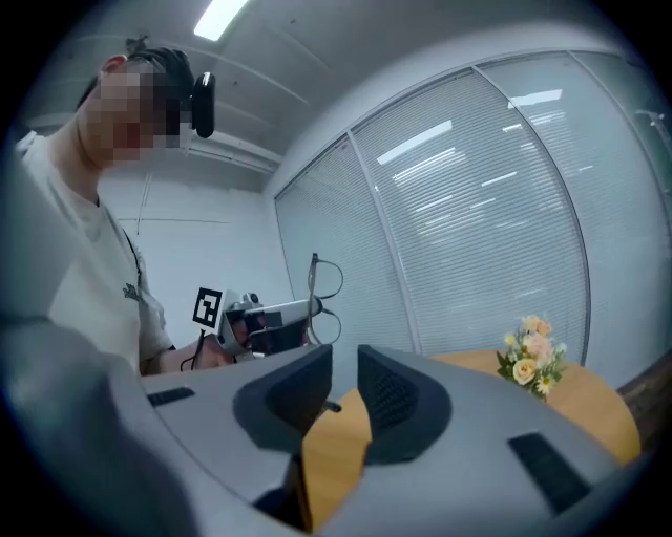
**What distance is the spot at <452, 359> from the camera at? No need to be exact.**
about 62 cm

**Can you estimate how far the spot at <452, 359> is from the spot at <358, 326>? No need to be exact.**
about 65 cm

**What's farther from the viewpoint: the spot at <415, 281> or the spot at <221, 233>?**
the spot at <221, 233>

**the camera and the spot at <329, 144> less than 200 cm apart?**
yes

